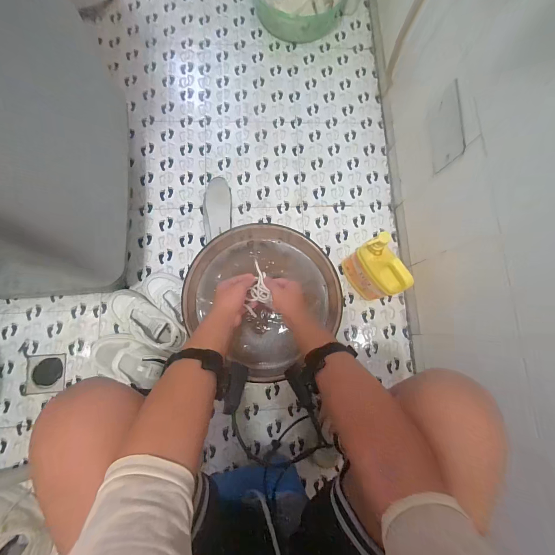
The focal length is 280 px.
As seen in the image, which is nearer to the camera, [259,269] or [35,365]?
[259,269]

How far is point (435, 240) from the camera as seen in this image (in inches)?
29.00

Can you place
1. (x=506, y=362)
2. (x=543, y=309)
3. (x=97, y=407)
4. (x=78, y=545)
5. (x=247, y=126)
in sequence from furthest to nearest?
1. (x=247, y=126)
2. (x=506, y=362)
3. (x=543, y=309)
4. (x=97, y=407)
5. (x=78, y=545)

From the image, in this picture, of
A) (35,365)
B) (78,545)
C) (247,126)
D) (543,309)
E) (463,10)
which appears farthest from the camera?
(247,126)

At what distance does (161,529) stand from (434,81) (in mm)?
976

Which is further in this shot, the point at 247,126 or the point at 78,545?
the point at 247,126

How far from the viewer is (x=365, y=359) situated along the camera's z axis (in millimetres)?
825

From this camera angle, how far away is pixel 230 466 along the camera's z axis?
0.730 metres

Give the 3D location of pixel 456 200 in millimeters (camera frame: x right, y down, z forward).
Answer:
(412, -175, 662)

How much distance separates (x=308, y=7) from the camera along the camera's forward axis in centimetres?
91.6

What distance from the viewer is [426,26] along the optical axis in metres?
0.733

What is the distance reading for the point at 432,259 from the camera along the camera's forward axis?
75.7cm

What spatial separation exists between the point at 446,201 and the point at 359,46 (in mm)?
716

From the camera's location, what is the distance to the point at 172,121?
36.08 inches

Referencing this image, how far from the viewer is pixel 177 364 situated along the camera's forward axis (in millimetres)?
358

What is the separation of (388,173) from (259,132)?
44.5cm

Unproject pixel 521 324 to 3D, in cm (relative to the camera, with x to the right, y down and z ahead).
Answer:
(43.4, 8.5, 50.5)

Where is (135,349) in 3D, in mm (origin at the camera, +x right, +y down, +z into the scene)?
(-366, 187, 701)

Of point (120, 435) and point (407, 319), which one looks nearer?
point (120, 435)

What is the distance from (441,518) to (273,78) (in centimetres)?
115.8

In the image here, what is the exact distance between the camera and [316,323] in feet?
2.013

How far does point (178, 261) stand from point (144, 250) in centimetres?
10.4

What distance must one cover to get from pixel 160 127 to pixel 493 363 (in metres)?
1.103
